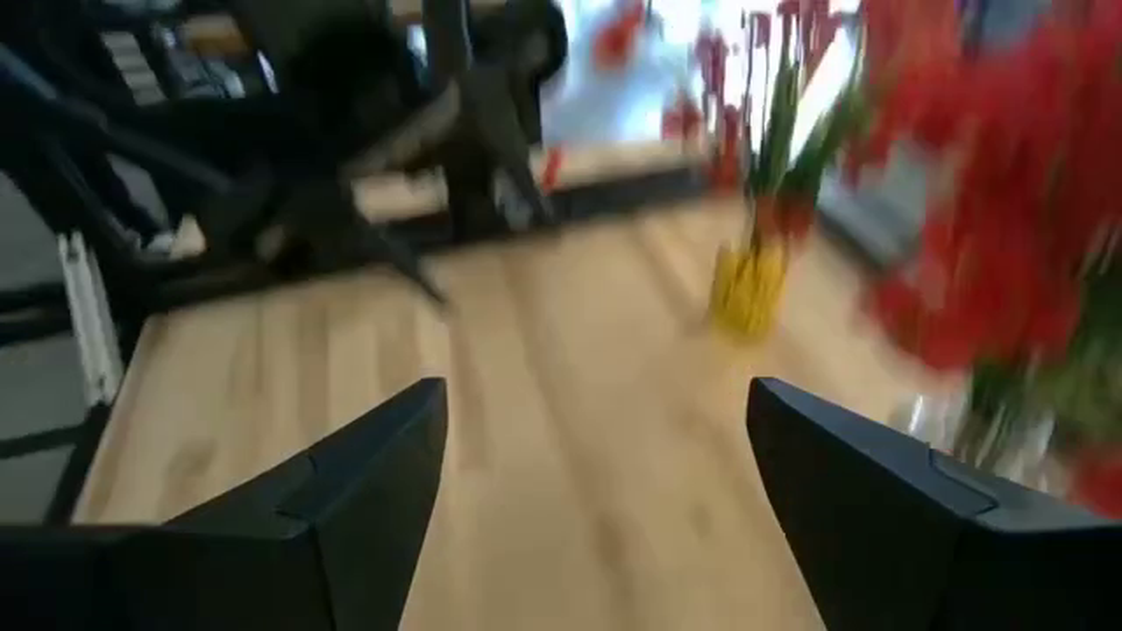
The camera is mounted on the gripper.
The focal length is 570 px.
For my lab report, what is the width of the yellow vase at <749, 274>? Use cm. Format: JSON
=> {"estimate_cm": 6.0}
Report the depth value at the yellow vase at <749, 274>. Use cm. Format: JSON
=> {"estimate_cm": 49.2}
